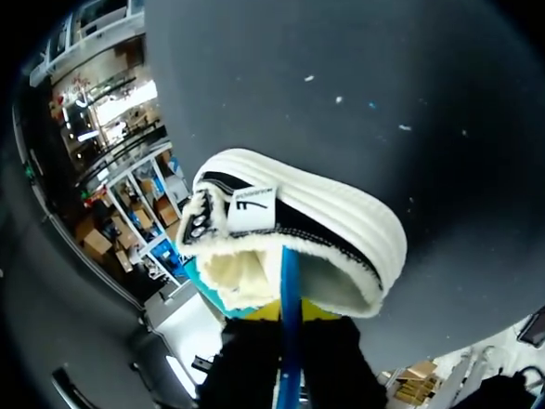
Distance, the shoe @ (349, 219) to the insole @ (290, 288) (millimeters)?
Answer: Looks like 49 millimeters.
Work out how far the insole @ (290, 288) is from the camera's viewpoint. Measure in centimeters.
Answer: 9.4 centimeters, roughly.
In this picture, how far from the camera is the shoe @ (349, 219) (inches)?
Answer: Maybe 3.9 inches.
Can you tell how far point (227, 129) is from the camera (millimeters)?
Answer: It's about 201 millimeters away.
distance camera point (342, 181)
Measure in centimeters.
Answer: It's 12.3 centimeters away.
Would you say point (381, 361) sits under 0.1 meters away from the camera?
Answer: no
